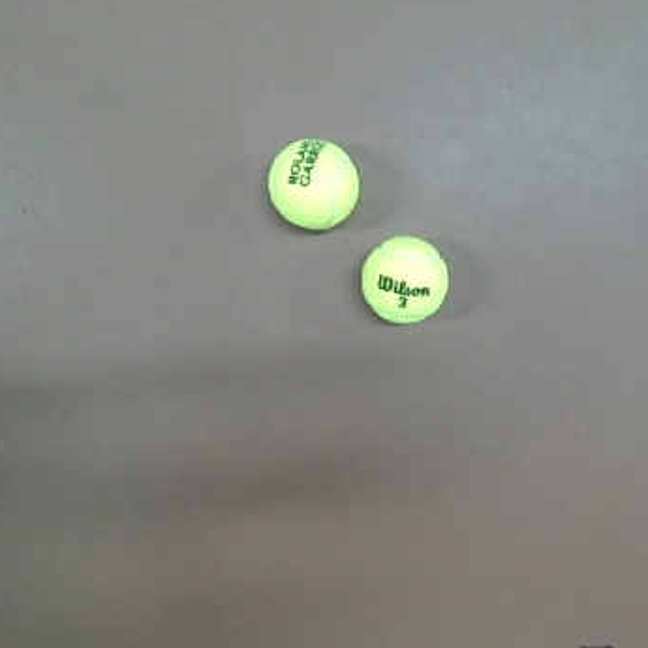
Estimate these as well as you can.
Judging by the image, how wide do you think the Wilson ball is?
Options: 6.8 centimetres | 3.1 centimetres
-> 6.8 centimetres
